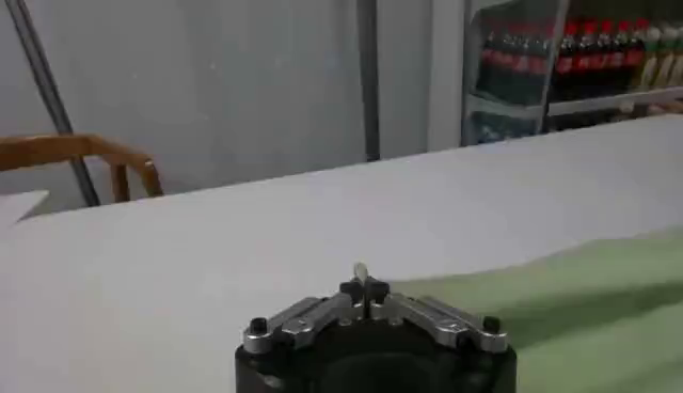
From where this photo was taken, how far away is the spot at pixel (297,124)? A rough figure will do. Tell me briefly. It's about 61 in away.
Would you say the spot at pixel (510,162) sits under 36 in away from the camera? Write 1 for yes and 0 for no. 1
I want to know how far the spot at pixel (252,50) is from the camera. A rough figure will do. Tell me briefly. Around 55 in.
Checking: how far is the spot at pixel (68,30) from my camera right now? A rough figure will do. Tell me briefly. The camera is 47 in from the spot at pixel (68,30).
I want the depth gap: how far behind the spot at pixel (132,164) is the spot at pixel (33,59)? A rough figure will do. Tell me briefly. Around 9 in deeper.
